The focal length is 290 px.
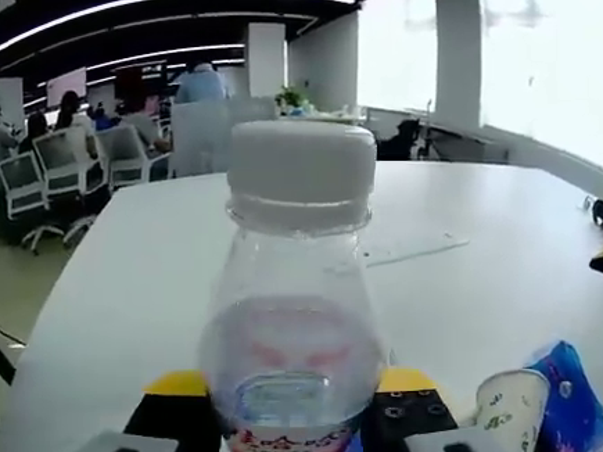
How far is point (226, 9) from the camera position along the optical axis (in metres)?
3.86

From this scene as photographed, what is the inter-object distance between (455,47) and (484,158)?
1315 millimetres

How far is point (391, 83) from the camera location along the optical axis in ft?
11.37

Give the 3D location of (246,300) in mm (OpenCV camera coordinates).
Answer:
(-12, 17, 64)

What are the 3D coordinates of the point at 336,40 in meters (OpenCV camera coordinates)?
(0.660, -3.258, 4.408)

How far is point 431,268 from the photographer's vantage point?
0.42 m

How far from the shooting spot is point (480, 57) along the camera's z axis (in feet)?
6.81

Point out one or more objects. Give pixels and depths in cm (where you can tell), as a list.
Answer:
- clear water bottle [290,319]
- cup [502,402]: 14.6 cm

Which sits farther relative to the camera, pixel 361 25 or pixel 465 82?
pixel 361 25

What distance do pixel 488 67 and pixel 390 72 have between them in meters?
1.56

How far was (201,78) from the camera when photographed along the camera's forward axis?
2.05 m

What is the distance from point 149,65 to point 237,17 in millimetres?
2787

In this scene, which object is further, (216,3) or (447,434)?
(216,3)

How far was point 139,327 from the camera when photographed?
0.945 ft

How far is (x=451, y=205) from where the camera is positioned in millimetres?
670

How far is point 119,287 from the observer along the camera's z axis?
1.157ft

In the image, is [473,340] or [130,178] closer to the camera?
[473,340]

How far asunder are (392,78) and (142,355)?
403.6 centimetres
